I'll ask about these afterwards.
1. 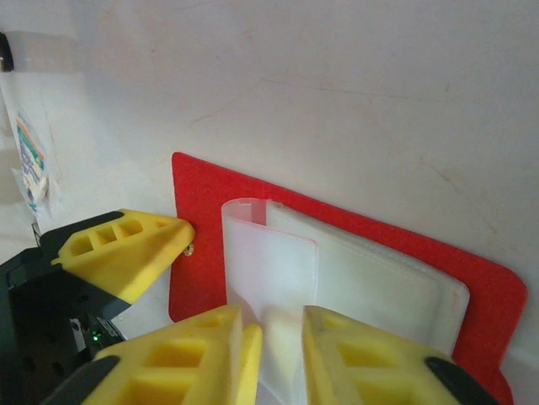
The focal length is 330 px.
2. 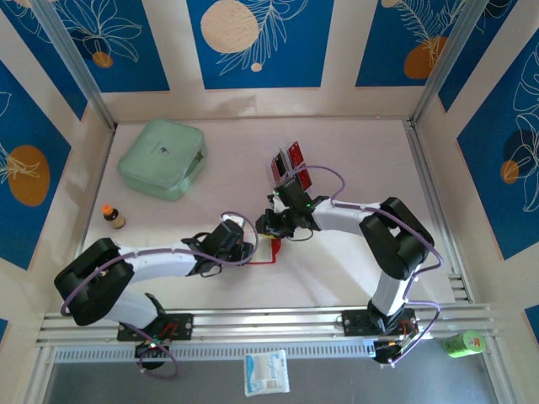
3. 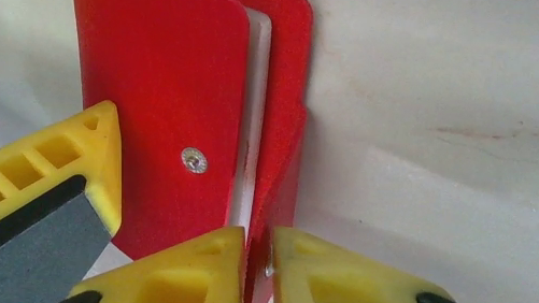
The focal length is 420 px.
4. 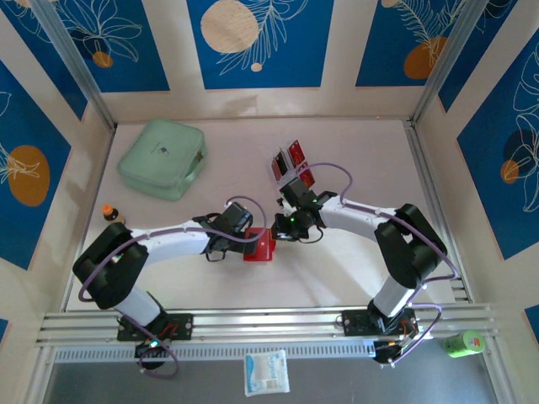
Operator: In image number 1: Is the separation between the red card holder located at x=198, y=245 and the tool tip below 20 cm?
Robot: yes
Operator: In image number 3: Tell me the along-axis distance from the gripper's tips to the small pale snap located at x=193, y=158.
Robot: 3.9 cm
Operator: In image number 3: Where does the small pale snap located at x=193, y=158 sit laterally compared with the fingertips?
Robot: 2.0 cm left
